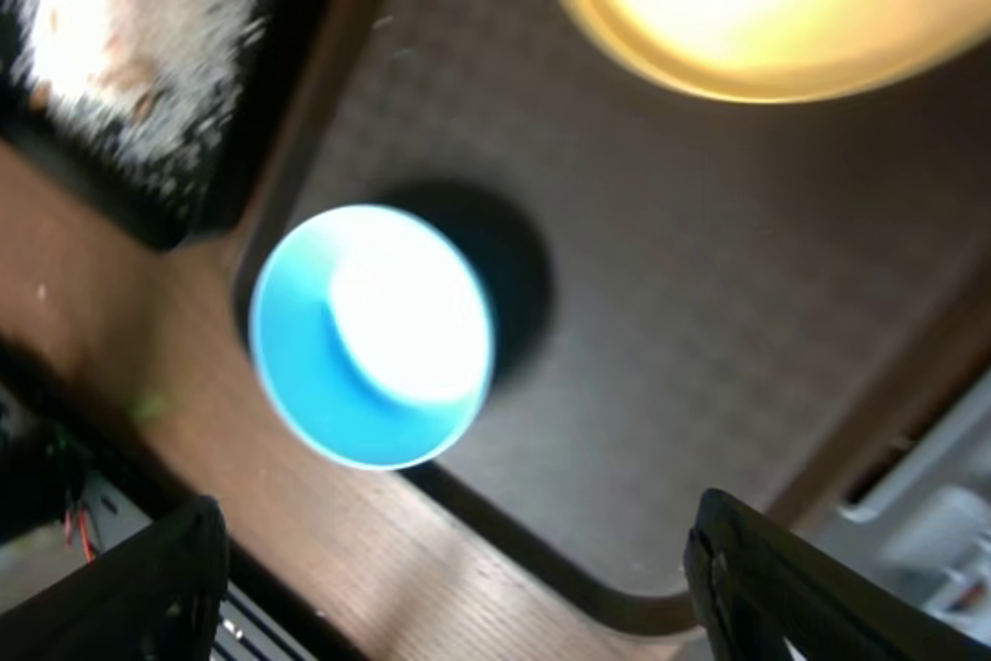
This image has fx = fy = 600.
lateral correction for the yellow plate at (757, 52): 4.7 inches to the right
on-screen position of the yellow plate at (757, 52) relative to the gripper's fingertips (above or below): above
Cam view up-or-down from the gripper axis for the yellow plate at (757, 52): up
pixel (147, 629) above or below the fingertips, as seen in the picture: below
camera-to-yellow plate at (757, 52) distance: 9.1 inches
